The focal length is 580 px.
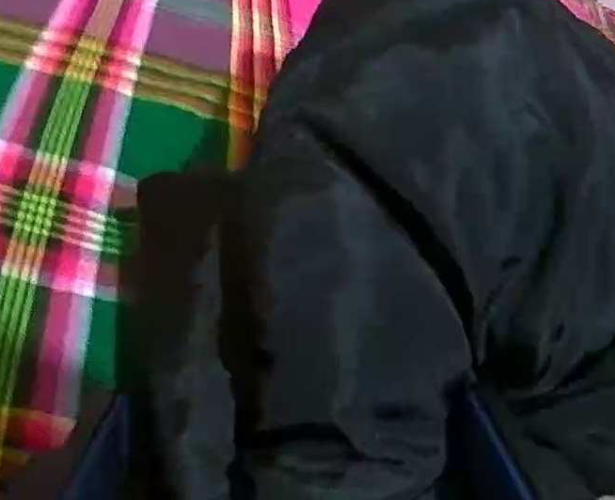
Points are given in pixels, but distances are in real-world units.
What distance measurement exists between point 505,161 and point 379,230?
0.040 m

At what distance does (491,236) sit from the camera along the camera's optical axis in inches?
4.88

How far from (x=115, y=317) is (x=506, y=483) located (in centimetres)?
9.6

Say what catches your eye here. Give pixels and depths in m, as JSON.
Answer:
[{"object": "black puffy jacket", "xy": [533, 199], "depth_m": 0.133}]

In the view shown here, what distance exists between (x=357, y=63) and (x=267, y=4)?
0.547 feet

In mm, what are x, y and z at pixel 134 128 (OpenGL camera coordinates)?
(-55, 39, -176)

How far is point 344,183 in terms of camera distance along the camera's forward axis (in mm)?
113

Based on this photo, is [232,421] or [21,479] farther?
[232,421]

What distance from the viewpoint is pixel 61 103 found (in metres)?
0.166

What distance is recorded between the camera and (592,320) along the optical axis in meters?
0.135

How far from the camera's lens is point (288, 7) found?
10.83 inches

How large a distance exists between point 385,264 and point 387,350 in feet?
0.054

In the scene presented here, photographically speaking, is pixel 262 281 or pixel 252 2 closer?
pixel 262 281

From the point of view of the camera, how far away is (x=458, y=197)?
120mm

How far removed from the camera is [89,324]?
0.130 meters

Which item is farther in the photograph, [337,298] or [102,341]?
[102,341]

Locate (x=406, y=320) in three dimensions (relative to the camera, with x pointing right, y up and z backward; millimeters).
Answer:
(19, -14, -111)

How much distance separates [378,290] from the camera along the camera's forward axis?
0.110 metres
